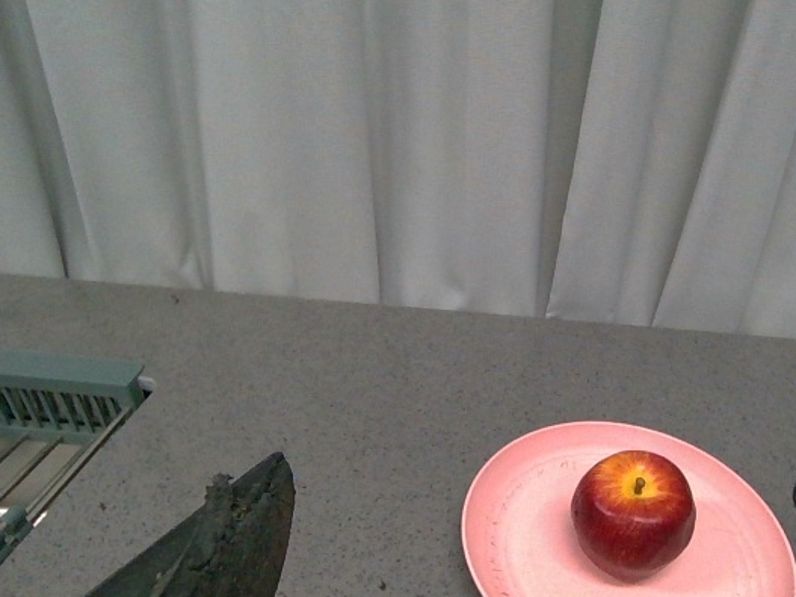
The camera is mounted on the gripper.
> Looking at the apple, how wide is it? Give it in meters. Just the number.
0.081
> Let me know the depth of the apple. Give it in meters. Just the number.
0.374
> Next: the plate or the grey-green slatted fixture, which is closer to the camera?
plate
